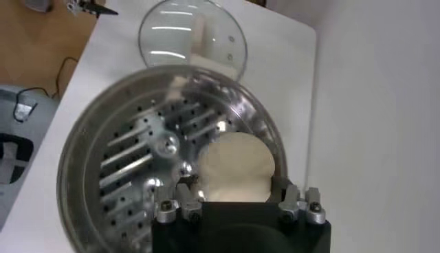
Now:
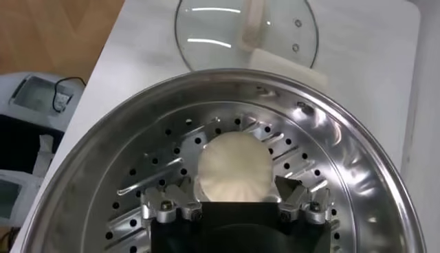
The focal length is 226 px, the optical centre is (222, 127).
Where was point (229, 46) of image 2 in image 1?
[184, 57]
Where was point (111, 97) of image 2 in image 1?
[89, 94]
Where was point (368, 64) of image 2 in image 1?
[283, 68]
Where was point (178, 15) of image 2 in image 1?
[141, 32]
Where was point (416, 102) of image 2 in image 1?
[316, 93]
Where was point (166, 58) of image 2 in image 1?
[133, 64]
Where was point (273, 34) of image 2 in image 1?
[214, 46]
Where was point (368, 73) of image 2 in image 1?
[283, 74]
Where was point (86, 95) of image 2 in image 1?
[68, 93]
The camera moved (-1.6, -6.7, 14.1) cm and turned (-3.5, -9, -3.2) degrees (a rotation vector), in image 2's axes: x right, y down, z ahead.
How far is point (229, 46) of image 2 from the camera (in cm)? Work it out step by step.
Match in image 1: (184, 57)
Lens distortion: small
Without the rotation = (184, 57) rotated by (3.5, 9, 3.2) degrees = (224, 41)
Shift in x = 224 - 229 = -5 px, too small to triangulate
Depth by eye ≈ 43.1 cm
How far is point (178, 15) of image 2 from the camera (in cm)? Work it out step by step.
Match in image 1: (141, 32)
Lens distortion: small
Without the rotation = (141, 32) rotated by (3.5, 9, 3.2) degrees = (183, 16)
Shift in x = 183 - 178 = 5 px, too small to triangulate
Depth by eye ≈ 43.3 cm
